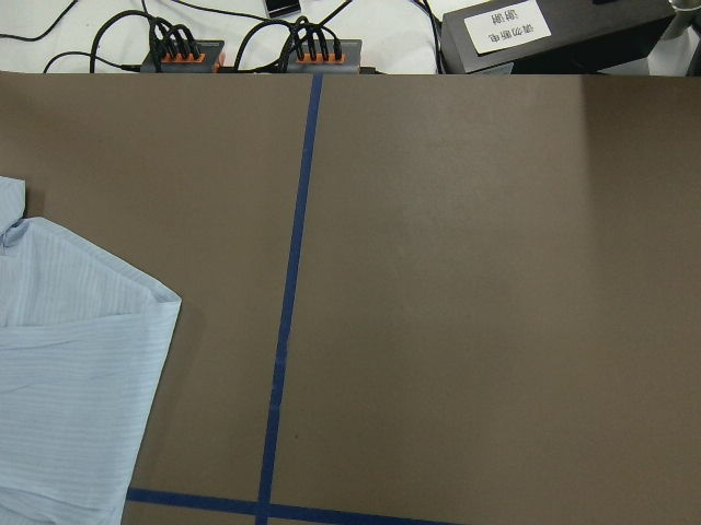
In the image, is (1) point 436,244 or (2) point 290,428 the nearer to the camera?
(2) point 290,428

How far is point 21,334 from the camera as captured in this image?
0.464m

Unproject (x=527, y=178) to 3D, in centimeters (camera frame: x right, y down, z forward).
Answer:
(15.8, -7.4, 45.7)

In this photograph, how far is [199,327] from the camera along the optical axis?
17.72 inches

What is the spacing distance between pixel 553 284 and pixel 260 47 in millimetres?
465

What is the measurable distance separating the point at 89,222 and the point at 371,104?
11.69 inches

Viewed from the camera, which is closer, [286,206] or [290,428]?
[290,428]

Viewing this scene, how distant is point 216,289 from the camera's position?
0.458m

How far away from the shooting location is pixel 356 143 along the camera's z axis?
484mm

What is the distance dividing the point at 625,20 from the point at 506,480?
477 mm

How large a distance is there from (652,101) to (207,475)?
0.513 m

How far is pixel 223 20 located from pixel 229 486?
0.568 meters

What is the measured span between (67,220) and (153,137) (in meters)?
0.117

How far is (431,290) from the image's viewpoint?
0.438m

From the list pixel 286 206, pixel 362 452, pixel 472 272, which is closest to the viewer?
pixel 362 452

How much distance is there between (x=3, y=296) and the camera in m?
0.477

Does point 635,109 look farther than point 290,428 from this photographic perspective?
Yes

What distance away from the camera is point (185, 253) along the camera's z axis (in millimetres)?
471

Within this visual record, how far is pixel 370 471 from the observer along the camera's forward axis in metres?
0.403

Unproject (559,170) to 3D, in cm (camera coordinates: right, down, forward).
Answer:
(18.7, -8.2, 45.7)

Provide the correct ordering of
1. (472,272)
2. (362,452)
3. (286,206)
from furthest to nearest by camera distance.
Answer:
1. (286,206)
2. (472,272)
3. (362,452)

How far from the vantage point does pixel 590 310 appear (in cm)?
42.1

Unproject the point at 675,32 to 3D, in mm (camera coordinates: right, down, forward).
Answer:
(357, -253, 556)
